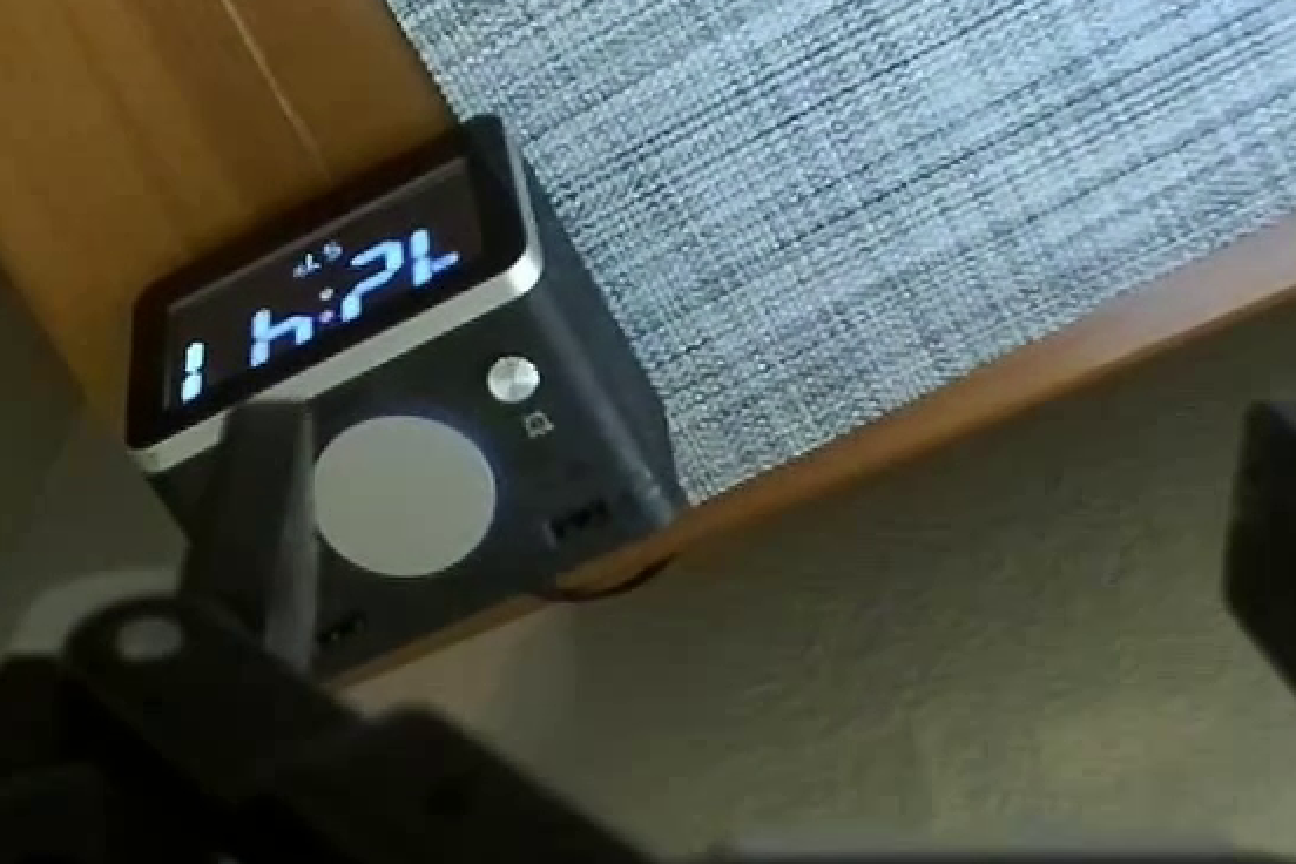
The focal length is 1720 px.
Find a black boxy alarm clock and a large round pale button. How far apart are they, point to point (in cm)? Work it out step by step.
Black boxy alarm clock: at (407, 311), depth ≈ 35.7 cm
Large round pale button: at (407, 475), depth ≈ 36.0 cm
Difference in the image plane ≈ 3.5 cm
Depth difference = 36.0 − 35.7 = 0.3 cm
Straight-line distance = √(difference in the image plane² + depth difference²) = √(3.5² + 0.3²) = 3.5 cm
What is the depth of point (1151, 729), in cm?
43.0
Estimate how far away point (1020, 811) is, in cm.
42.8
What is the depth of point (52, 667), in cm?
11.5
